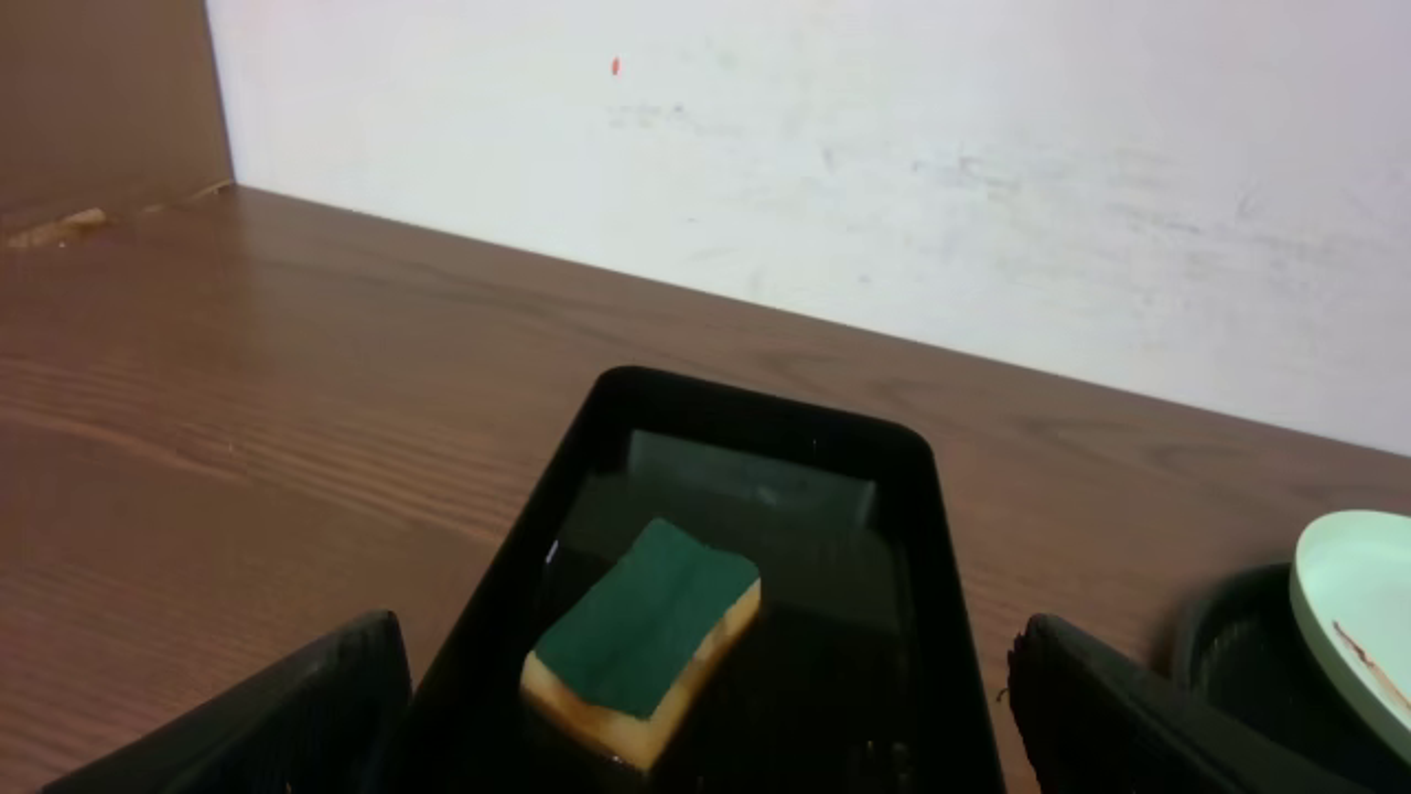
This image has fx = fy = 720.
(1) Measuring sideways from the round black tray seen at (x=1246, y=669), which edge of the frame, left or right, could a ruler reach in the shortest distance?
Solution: right
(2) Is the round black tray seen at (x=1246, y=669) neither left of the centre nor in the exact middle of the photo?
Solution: yes
